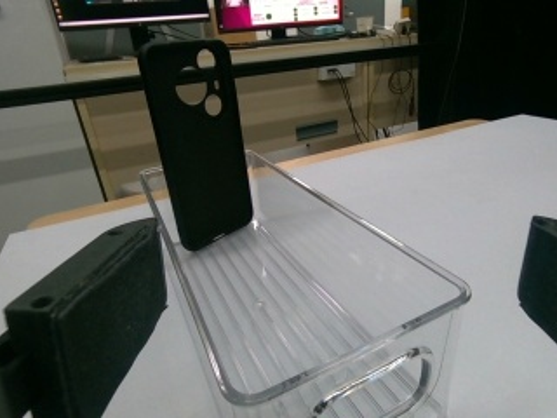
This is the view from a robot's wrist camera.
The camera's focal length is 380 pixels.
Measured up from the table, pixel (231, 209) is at 2.8 cm.
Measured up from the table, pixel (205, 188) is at 5.6 cm.
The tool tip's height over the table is 11.6 cm.
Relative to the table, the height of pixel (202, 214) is 3.5 cm.
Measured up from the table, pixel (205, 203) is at 4.3 cm.
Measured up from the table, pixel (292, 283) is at 0.0 cm.
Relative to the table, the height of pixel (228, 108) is 11.6 cm.
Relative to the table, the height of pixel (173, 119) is 11.7 cm.
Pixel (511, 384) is 0.0 cm above the table.
